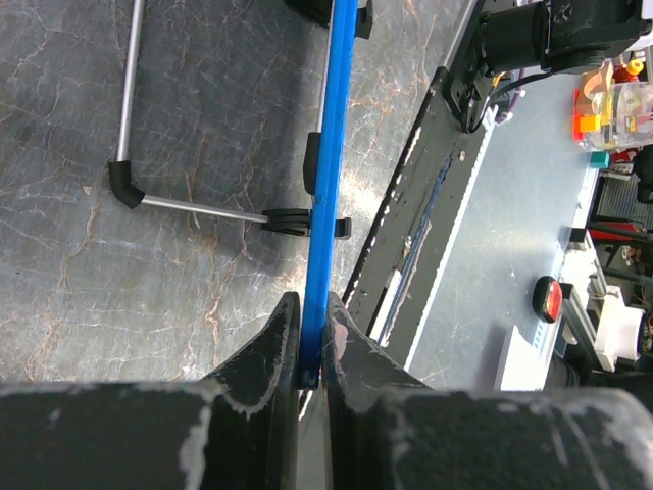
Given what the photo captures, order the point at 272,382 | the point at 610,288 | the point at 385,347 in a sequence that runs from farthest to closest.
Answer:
1. the point at 610,288
2. the point at 385,347
3. the point at 272,382

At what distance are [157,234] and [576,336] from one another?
89.2 cm

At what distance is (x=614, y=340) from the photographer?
943mm

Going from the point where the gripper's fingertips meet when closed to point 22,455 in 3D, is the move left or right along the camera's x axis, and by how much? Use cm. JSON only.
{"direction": "left", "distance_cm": 1.7}

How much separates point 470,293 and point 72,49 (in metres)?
0.472

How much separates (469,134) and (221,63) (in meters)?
0.317

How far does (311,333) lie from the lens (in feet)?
0.361

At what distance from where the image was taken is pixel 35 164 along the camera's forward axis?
20.1 centimetres

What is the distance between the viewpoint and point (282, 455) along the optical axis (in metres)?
0.070

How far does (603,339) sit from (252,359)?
1061mm

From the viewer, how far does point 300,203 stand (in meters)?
0.325

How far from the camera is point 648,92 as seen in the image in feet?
2.543

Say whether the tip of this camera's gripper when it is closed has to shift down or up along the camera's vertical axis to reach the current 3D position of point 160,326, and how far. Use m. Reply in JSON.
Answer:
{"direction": "down", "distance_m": 0.028}

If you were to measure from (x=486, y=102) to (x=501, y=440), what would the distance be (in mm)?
533

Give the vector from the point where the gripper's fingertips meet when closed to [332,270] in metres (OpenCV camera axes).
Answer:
(0.010, 0.001, 0.208)

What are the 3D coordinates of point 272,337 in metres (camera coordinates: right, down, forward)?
(-0.013, 0.022, 0.103)

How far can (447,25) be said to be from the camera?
45.1 cm

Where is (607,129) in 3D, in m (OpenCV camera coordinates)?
(0.520, -0.215, 0.824)

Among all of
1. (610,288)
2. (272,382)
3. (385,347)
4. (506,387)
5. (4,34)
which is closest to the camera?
(272,382)

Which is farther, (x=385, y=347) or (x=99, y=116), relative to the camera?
(x=385, y=347)

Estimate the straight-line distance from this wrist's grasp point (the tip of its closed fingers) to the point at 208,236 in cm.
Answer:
14.2

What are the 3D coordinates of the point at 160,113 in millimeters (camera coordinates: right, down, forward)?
(-92, -73, 242)

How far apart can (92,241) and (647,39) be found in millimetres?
469

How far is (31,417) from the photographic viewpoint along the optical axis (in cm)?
3.4

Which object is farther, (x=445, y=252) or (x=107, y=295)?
(x=445, y=252)

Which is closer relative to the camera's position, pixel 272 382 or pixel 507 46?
pixel 272 382

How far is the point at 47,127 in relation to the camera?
0.203m
